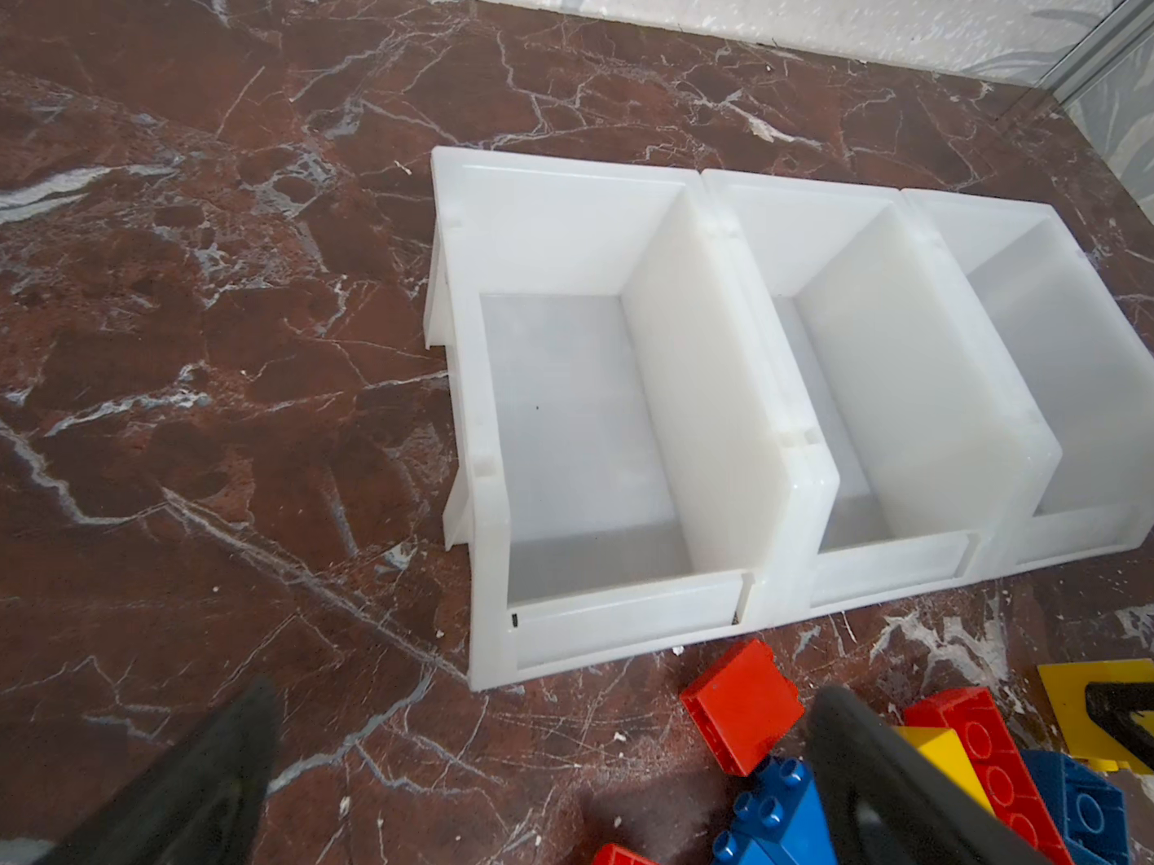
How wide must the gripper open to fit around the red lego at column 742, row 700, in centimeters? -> 4.2 cm.
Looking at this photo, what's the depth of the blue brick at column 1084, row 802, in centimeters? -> 24.0 cm.
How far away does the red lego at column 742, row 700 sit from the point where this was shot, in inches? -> 8.7 in.
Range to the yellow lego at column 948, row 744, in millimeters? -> 220 mm.
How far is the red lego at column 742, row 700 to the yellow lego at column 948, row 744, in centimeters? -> 8.4 cm.
